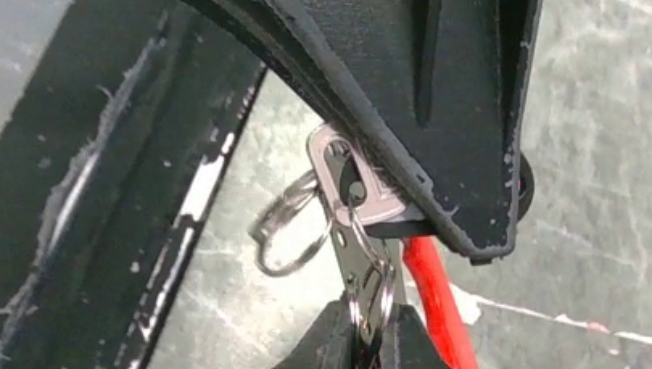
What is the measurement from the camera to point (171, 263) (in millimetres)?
331

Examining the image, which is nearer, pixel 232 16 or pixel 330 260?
pixel 232 16

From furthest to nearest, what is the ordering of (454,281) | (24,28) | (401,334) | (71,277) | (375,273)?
(24,28)
(71,277)
(454,281)
(375,273)
(401,334)

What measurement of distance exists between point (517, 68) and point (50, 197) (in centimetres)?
26.9

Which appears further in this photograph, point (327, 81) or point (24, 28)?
point (24, 28)

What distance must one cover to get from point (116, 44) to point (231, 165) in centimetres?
9.8

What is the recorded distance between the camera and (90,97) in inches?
14.77

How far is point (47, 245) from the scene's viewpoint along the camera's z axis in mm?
342

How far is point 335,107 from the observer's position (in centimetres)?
14.6

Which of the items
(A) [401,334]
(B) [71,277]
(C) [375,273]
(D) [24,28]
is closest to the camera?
(A) [401,334]

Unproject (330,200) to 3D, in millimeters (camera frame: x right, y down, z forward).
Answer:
(1, 4, 153)

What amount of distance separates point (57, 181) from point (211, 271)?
92 millimetres

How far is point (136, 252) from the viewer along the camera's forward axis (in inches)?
13.26

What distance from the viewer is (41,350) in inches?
12.64

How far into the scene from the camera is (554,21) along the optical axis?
35.8 cm

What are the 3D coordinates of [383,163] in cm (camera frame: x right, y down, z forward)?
(1.3, -0.4, 14.8)

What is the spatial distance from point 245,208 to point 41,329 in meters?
0.11

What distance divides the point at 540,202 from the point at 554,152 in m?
0.03

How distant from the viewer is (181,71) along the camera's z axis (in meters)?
0.38

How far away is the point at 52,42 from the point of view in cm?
39.6

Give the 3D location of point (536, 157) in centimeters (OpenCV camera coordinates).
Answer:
(10.1, -1.3, 32.6)

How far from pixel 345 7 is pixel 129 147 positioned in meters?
0.24

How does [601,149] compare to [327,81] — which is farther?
[601,149]
